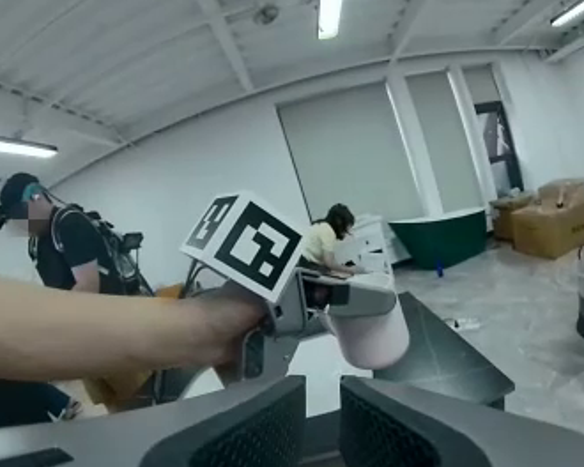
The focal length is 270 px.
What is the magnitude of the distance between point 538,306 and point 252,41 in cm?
346.5

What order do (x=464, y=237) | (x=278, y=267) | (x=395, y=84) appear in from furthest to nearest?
(x=395, y=84), (x=464, y=237), (x=278, y=267)

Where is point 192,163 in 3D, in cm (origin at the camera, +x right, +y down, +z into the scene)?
(-131.2, -91.0, 340.5)

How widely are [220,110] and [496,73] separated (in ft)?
13.928

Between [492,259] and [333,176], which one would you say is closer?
[492,259]

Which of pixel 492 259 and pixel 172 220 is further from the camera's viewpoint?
pixel 172 220

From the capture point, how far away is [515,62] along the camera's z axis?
3.036m

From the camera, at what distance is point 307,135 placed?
11.244 feet

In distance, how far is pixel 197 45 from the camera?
2.245 m

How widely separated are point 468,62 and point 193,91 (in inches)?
153.69

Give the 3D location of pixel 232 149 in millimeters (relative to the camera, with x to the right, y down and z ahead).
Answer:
(-770, -1075, 3372)

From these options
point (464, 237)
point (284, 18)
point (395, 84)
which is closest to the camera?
point (284, 18)

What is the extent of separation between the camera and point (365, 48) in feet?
9.843

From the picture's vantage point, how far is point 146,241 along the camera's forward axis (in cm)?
351.5

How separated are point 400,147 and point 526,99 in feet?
7.860

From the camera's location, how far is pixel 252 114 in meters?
3.332

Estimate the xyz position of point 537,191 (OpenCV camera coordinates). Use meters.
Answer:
(2.632, -0.482, 2.199)

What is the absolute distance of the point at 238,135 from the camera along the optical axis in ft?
11.015

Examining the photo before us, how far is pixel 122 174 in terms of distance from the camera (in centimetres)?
346.7

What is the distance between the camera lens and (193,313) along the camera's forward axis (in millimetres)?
209

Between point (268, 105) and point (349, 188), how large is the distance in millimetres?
1521

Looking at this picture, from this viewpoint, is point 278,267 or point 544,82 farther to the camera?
point 544,82

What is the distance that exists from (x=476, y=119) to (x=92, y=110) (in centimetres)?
497.8
